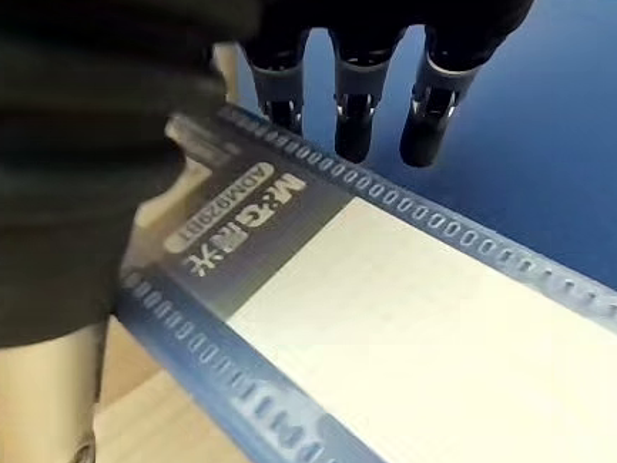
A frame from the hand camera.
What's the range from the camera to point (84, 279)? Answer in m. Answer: 0.069 m from the camera.
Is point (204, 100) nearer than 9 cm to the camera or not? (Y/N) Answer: Y
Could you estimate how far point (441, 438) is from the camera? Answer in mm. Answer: The camera is 73 mm from point (441, 438).
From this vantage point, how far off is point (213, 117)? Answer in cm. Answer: That's 11.1 cm.
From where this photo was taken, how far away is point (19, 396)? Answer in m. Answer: Somewhere near 0.070 m.
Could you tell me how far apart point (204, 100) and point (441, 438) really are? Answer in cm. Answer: Looks like 6.4 cm.
